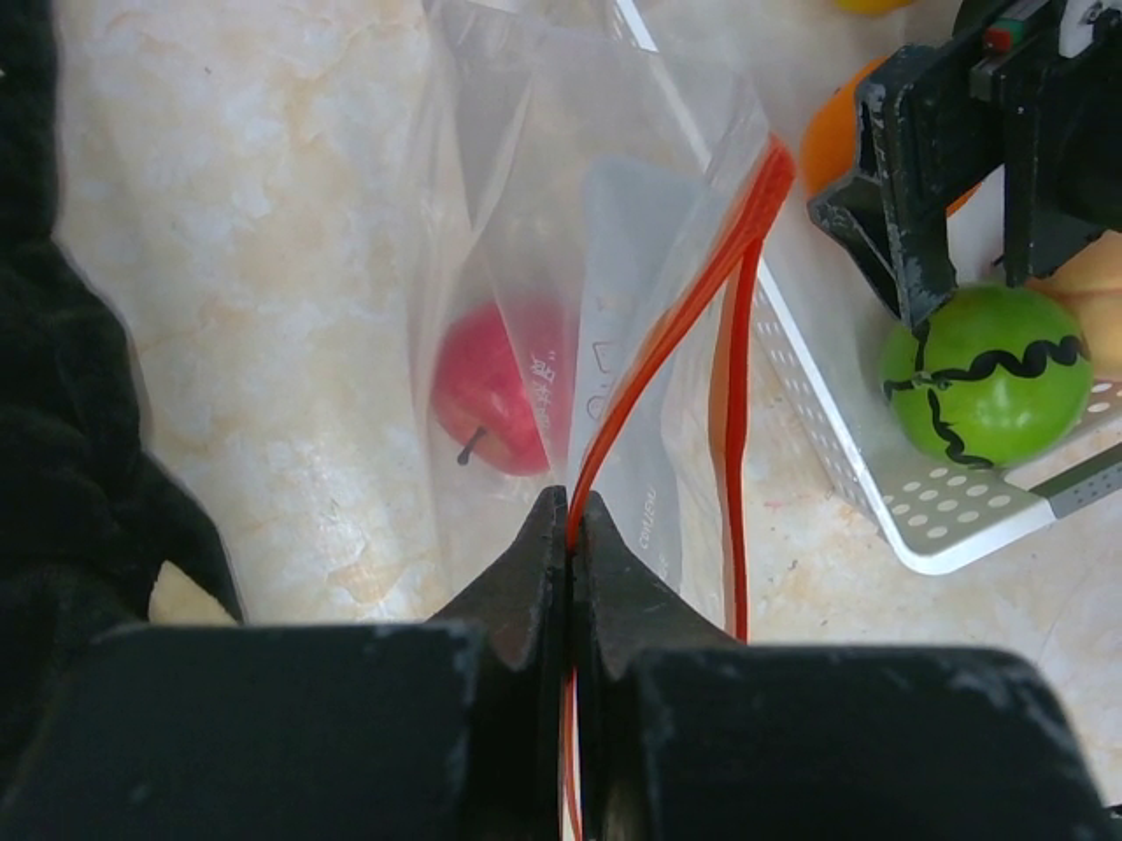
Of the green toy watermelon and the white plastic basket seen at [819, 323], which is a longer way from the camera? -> the white plastic basket
